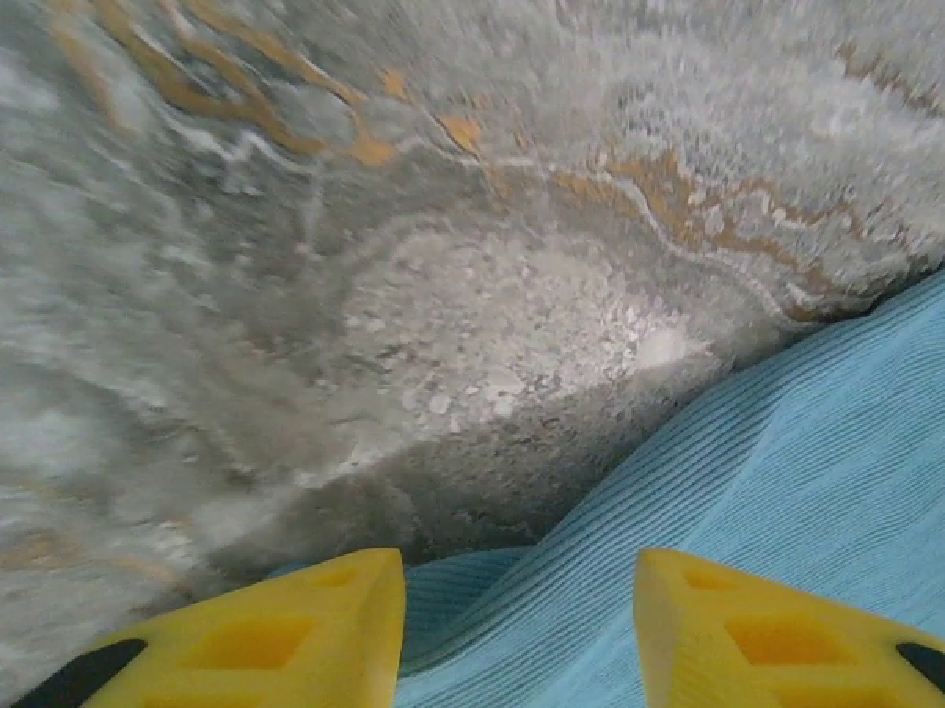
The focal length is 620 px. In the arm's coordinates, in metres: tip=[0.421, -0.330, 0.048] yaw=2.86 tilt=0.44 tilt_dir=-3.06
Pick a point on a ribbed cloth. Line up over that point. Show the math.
Ribbed cloth: pixel (835, 471)
Where the gripper would land: (458, 493)
Error right in the image ≈ 0.100 m
Error up in the image ≈ -0.016 m, ignoring height (the point only appears above the landing spot because of the viewpoint)
Image right, in the arm's axes = (cos(yaw), sin(yaw)) = (cos(2.86), sin(2.86)) = (-0.961, 0.278)
Image up, in the arm's axes = (-sin(yaw), cos(yaw)) = (-0.278, -0.961)
Move = error right × image right + error up × image up = 0.100 × (-0.961, 0.278) + (-0.016) × (-0.278, -0.961) = (-0.092, 0.043) m
New position = tip + move = (0.421, -0.330) + (-0.092, 0.043) = (0.329, -0.287) m
Distance to move = √((-0.092)² + 0.043²) = 0.102 m
Already lined up (within 0.02 m)? 0.102 ≥ 0.02, so no
